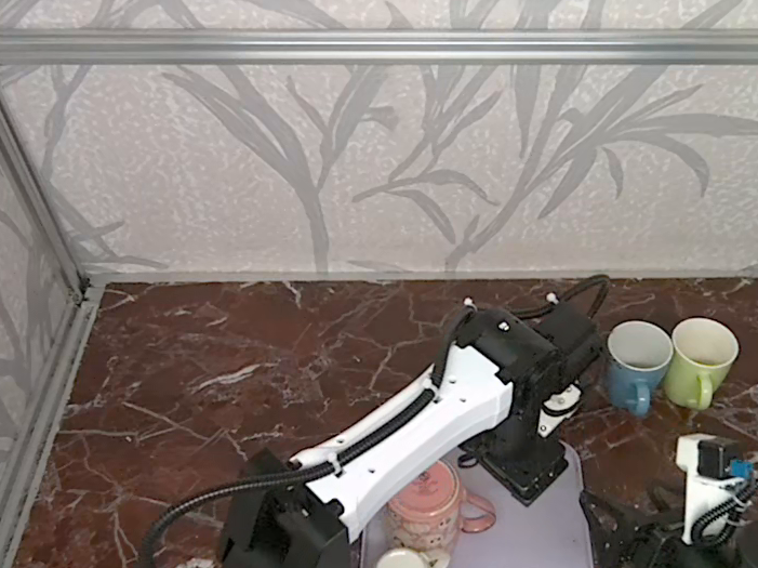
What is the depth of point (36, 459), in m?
1.061
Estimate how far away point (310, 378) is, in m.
1.120
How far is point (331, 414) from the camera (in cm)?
108.4
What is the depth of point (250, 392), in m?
1.103
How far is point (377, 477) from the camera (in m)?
0.568
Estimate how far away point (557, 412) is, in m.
0.771
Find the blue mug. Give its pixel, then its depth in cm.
(640, 348), 102.7 cm
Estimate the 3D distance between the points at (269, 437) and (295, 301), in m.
0.250
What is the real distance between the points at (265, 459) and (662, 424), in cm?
67.0
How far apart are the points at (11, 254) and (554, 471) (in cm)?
81.7
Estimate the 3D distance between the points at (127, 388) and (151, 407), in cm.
5.5
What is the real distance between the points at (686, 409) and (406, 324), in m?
0.415
